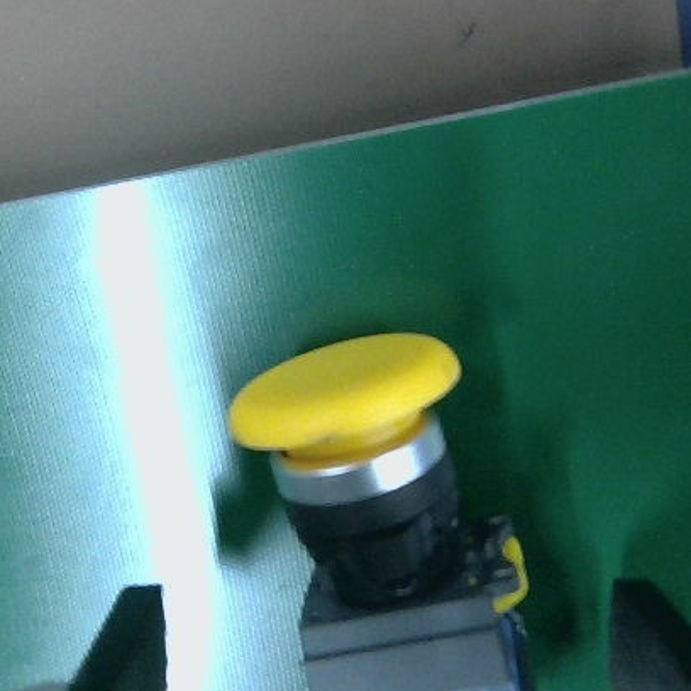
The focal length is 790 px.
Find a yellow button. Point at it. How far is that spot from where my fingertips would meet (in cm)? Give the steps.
Where the fingertips would meet: at (383, 605), depth ≈ 16.0 cm
Yellow button: at (353, 397), depth ≈ 13.1 cm
Ahead = object depth - fingertip depth = 13.1 - 16.0 = -2.9 cm
Right of the fingertips ≈ -0.7 cm
Down from the fingertips ≈ -4.5 cm
Distance = sqrt(ahead^2 + right^2 + down^2) = sqrt((-2.9)^2 + (-0.7)^2 + (-4.5)^2) = 5.4 cm
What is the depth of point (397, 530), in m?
0.132
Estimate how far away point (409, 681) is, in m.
0.129
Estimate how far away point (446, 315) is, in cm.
14.6
